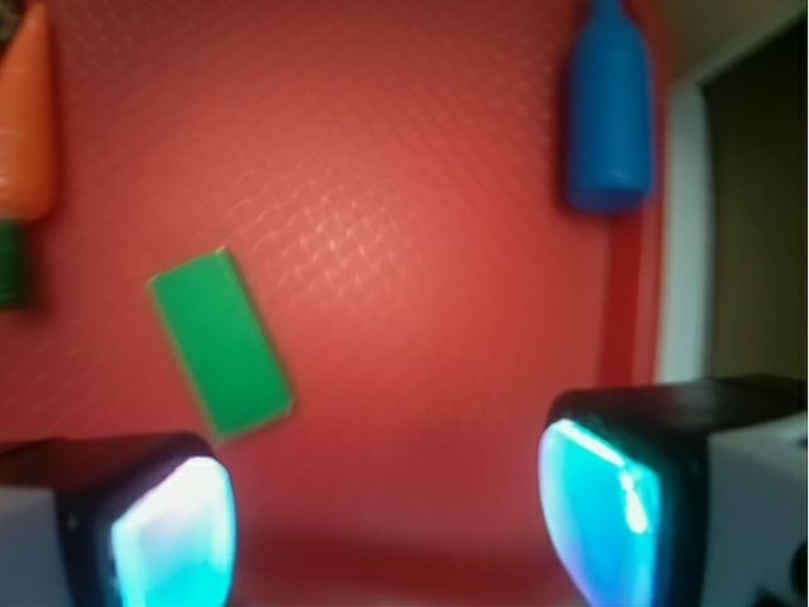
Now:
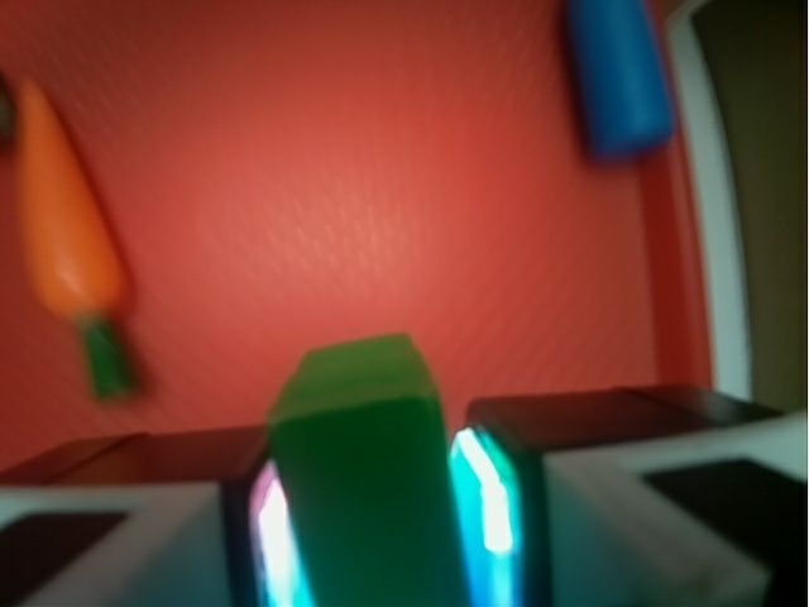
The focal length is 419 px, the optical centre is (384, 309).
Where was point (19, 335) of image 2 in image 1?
out of view
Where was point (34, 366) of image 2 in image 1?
out of view
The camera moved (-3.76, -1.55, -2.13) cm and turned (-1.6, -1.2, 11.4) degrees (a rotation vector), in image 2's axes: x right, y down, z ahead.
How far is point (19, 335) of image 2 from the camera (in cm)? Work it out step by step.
Match in image 1: out of view, so can't triangulate
Depth by eye ≈ 16.4 cm
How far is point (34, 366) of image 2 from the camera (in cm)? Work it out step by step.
Match in image 1: out of view, so can't triangulate
Depth by eye ≈ 16.5 cm
